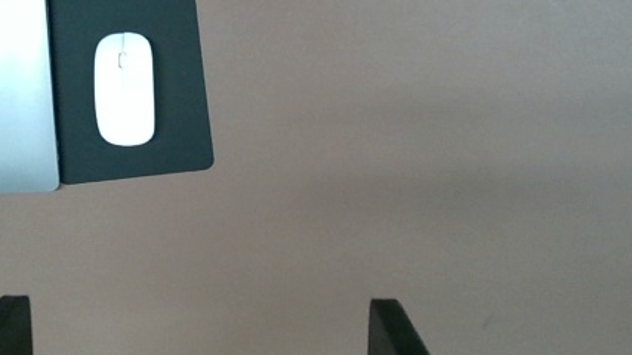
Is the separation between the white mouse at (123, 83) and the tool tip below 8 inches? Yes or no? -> no
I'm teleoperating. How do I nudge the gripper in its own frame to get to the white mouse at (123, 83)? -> 4.0 inches to the left, then 2.1 inches up, then 16.2 inches forward
